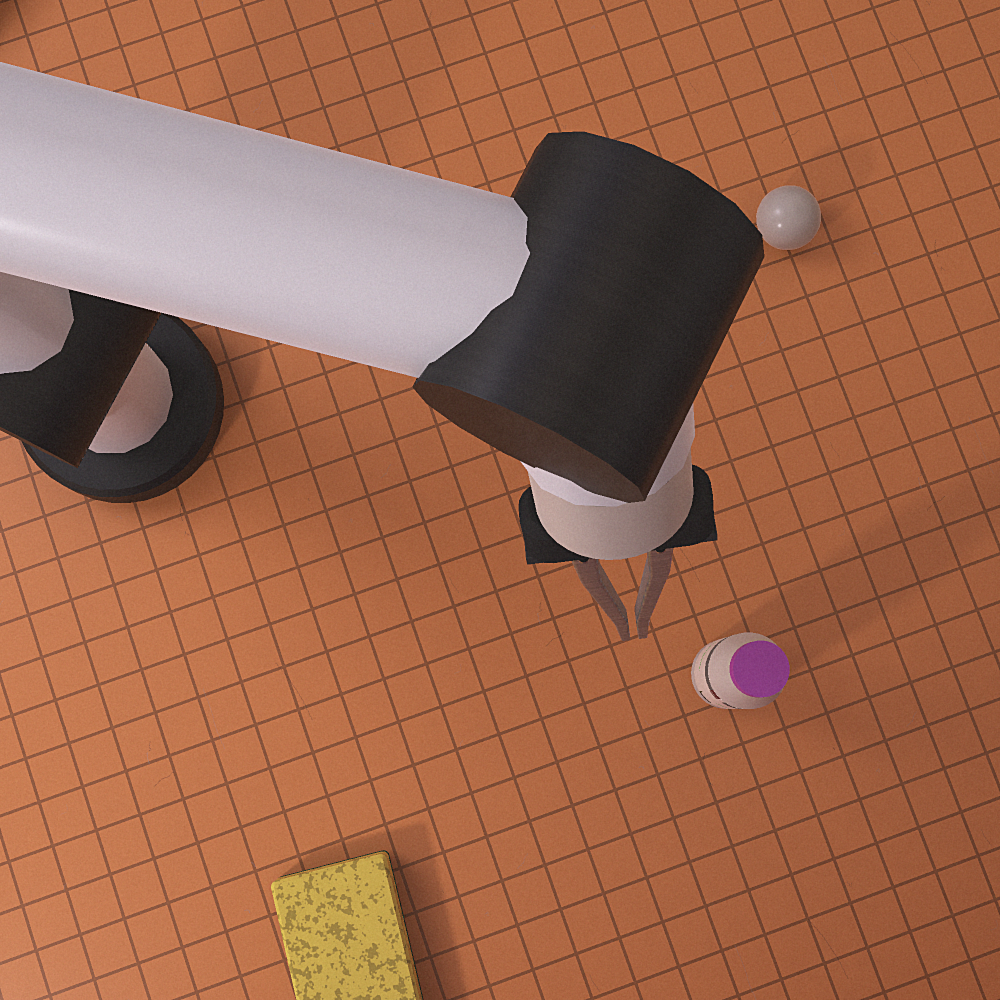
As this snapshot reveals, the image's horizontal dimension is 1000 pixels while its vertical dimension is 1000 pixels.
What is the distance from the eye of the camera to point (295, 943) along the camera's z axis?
0.891 meters

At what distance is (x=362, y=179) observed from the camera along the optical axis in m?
0.532

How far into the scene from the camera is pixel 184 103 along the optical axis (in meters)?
0.988

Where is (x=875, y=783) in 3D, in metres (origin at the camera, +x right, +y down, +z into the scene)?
(0.228, 0.172, 0.932)

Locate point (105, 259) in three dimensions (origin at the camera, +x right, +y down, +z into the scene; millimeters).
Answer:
(-135, -82, 526)

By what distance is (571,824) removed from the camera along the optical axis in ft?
3.044

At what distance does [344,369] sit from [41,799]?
320 millimetres

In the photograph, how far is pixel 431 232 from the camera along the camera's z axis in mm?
527

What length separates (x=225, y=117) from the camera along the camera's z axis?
987 mm

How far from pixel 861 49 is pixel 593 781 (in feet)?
1.636

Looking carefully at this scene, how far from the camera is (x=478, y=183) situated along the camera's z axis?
0.981 metres

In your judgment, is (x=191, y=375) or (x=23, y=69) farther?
(x=191, y=375)

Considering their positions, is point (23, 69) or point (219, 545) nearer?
point (23, 69)

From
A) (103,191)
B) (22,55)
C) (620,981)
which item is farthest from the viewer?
(22,55)

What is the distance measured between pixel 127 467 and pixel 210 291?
0.412 meters

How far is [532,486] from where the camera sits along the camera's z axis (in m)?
0.636

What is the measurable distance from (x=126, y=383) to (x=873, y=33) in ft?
1.744
